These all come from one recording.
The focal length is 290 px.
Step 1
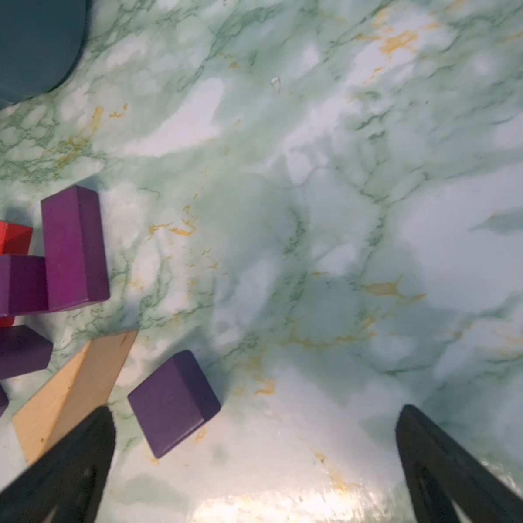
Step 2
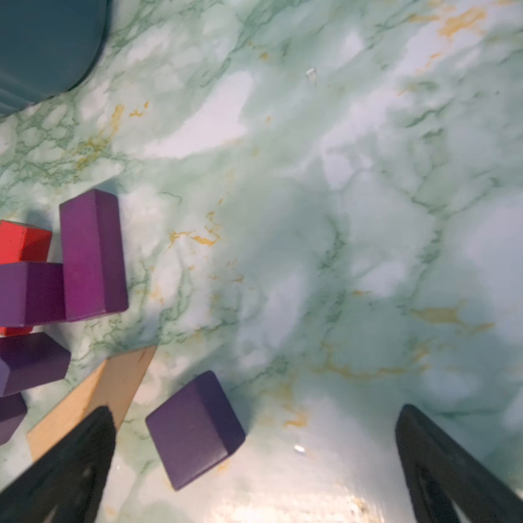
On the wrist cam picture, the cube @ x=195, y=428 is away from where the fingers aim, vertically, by 1.7 cm down.
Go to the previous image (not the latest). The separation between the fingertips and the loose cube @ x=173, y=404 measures 4.3 cm.
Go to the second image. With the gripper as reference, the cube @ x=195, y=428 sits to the left.
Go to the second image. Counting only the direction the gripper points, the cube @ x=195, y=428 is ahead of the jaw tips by 0.9 cm.
